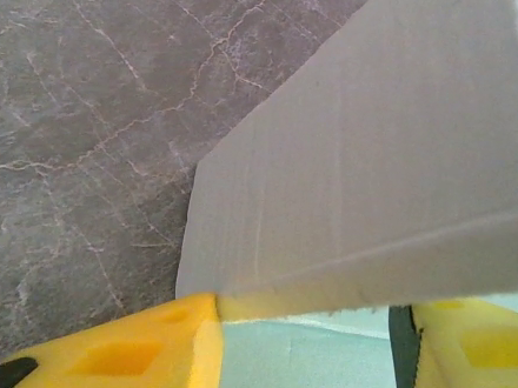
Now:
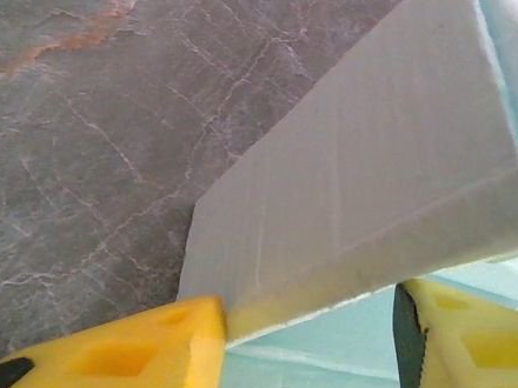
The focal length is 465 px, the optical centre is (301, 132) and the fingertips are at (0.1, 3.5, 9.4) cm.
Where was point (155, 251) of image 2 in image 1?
[154, 157]
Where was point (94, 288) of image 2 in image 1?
[90, 185]
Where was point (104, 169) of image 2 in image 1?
[108, 74]
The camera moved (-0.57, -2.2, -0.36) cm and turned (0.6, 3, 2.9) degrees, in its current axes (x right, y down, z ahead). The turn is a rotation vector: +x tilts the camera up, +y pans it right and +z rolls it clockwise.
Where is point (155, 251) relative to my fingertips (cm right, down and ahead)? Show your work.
Match in image 1: (154, 157)
Lens distortion: small
Without the rotation = (154, 157) rotated by (-0.6, -3, -2.9) degrees = (128, 171)
Parallax in y = 171 - 251 = -80 px
Pixels from centre = 171 - 132 = 39 px
Depth = (focal length · move down - pixels from centre · move ahead) / parallax = (465 · (-2.2) - 39 · (-0.36)) / (-80) = (-1023 - (-14.04)) / (-80) = -1008.96 / (-80) = 12.6 cm
Right of the camera = (x - centre x) · depth / focal length = (155 - 301) · 12.6 / 465 = -4.0 cm
Down from the camera = (y - centre y) · depth / focal length = (251 - 132) · 12.6 / 465 = 3.2 cm
From the fingertips = (right, down, depth) - fingertips = (-4.0, 3.2, 12.6) - (0.1, 3.5, 9.4) = (-4.1, -0.3, 3.2) cm
If I closed now, would that point be between the fingertips? no
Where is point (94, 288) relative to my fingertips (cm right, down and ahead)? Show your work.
Match in image 1: (90, 185)
Lens distortion: small
Without the rotation = (90, 185) rotated by (-0.6, -3, -2.9) degrees = (63, 203)
Parallax in y = 203 - 288 = -85 px
Pixels from centre = 203 - 132 = 71 px
Depth = (focal length · move down - pixels from centre · move ahead) / parallax = (465 · (-2.2) - 71 · (-0.36)) / (-85) = (-1023 - (-25.56)) / (-85) = -997.44 / (-85) = 11.7 cm
Right of the camera = (x - centre x) · depth / focal length = (94 - 301) · 11.7 / 465 = -5.2 cm
Down from the camera = (y - centre y) · depth / focal length = (288 - 132) · 11.7 / 465 = 3.9 cm
From the fingertips = (right, down, depth) - fingertips = (-5.2, 3.9, 11.7) - (0.1, 3.5, 9.4) = (-5.3, 0.4, 2.3) cm
If I closed now, would that point be between the fingertips? no
